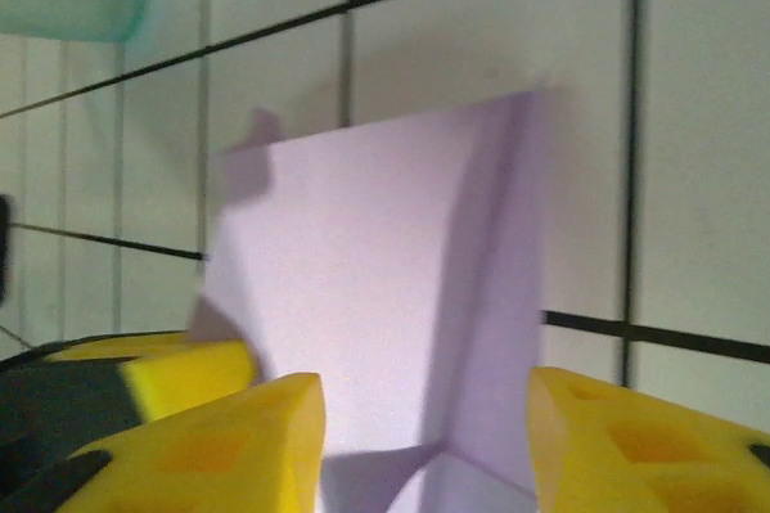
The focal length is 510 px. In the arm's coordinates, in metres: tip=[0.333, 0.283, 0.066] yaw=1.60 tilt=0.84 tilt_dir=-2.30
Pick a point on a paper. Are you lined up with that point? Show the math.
Paper: at (376, 262)
Where the gripper would land if lowered vertically: (551, 347)
Gap right in the image ≈ -0.060 m
Gap up in the image ≈ 0.023 m
Image right, in the arm's axes = (cos(yaw), sin(yaw)) = (cos(1.60), sin(1.60)) = (-0.029, 1.000)
Image up, in the arm's axes = (-sin(yaw), cos(yaw)) = (-1.000, -0.029)
Move = gap right × image right + gap up × image up = -0.060 × (-0.029, 1.000) + 0.023 × (-1.000, -0.029) = (-0.021, -0.061) m
Goal = tip + move = (0.333, 0.283) + (-0.021, -0.061) = (0.312, 0.222) m
Distance to move = √((-0.021)² + (-0.061)²) = 0.065 m
Lined up (within 0.02 m)? 0.065 ≥ 0.02, so no
